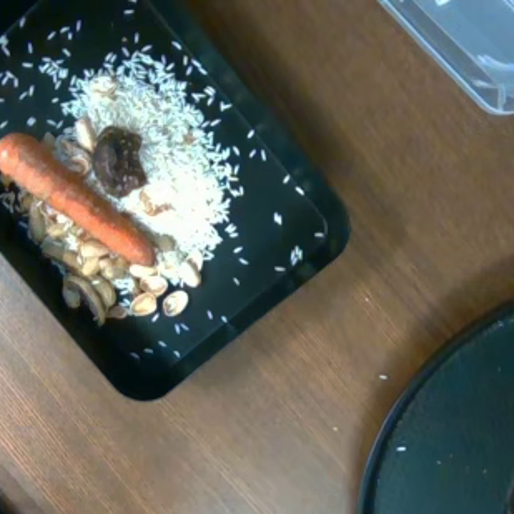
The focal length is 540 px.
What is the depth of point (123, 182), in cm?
35.7
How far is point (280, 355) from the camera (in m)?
0.384
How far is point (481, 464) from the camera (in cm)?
38.4
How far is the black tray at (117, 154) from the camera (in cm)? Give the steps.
Physical size ≈ 19.4 cm
Endpoints: (2, 252), (226, 63)
Apparent size = √((226 - 2)² + (252 - 63)²) = 293 px
Depth = focal length × physical size / apparent size = 540 × 19.4 / 293 = 35.8 cm
